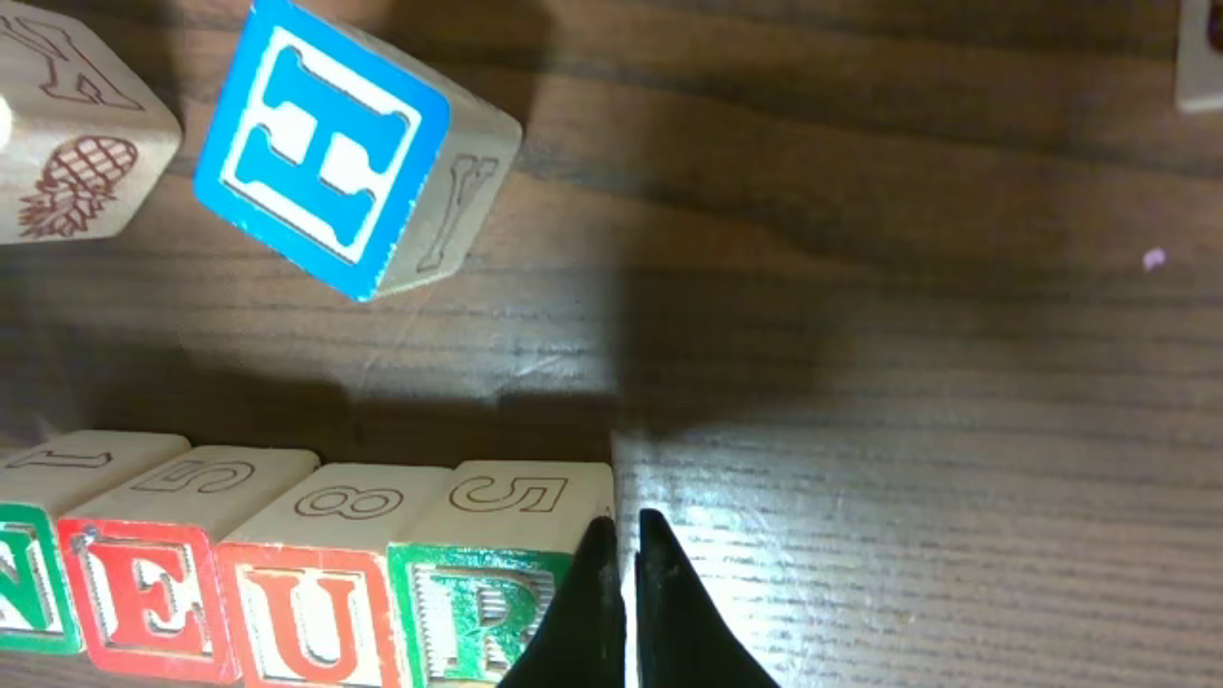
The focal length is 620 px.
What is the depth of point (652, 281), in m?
0.107
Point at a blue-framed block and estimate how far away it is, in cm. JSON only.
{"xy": [329, 130], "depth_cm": 8.0}
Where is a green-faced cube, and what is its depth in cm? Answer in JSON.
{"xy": [482, 555], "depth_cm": 9.1}
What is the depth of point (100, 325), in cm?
13.0
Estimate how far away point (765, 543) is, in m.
0.114
